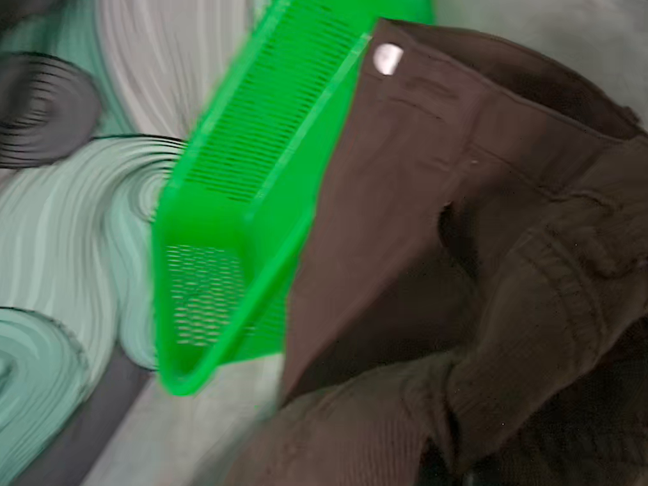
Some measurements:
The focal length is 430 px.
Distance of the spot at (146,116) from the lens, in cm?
52.6cm
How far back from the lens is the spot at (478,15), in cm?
35.6cm
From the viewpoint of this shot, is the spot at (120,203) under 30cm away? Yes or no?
no
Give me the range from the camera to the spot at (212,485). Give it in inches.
20.6in
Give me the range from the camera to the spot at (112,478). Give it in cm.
72.9cm
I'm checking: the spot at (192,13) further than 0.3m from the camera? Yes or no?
yes
